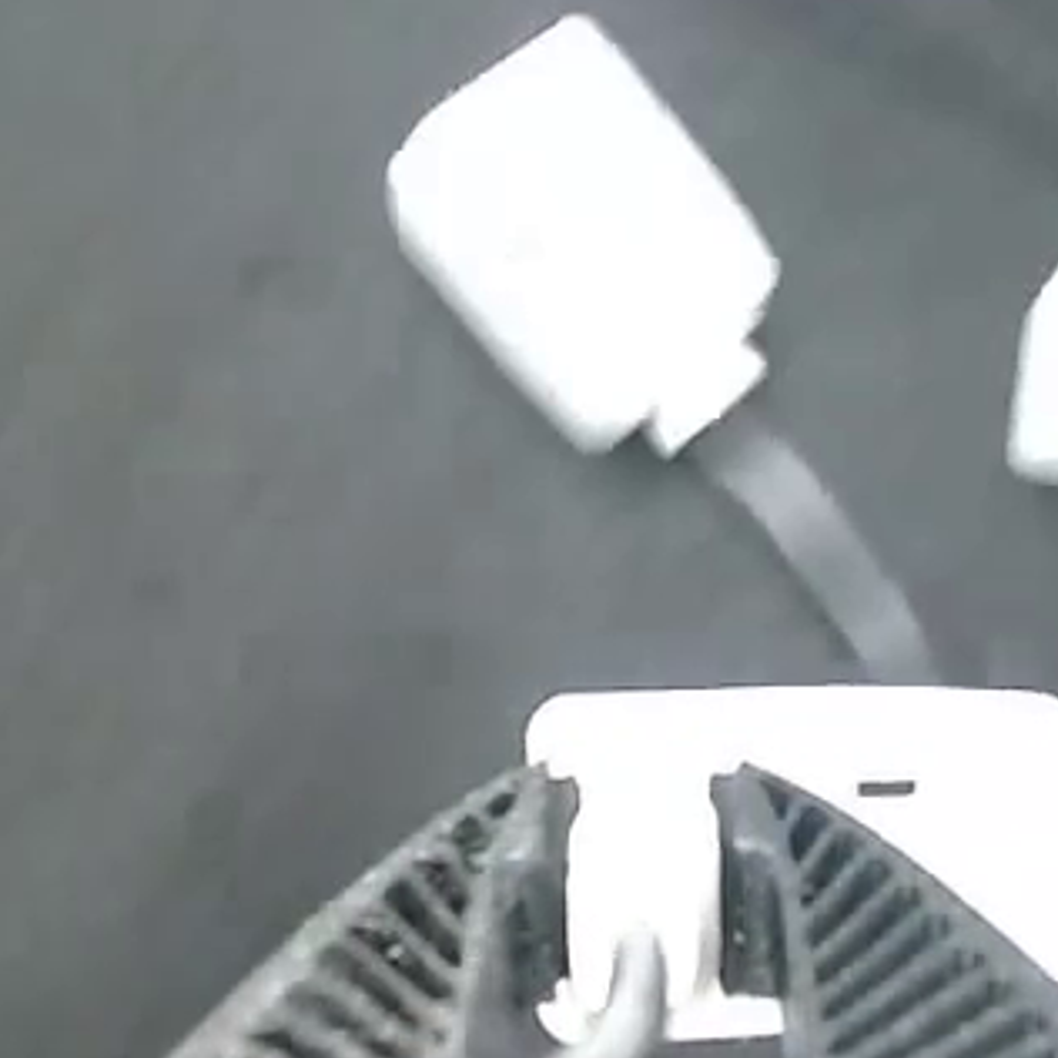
The width across the white plug at pixel <567, 215> works out to 59 millimetres.
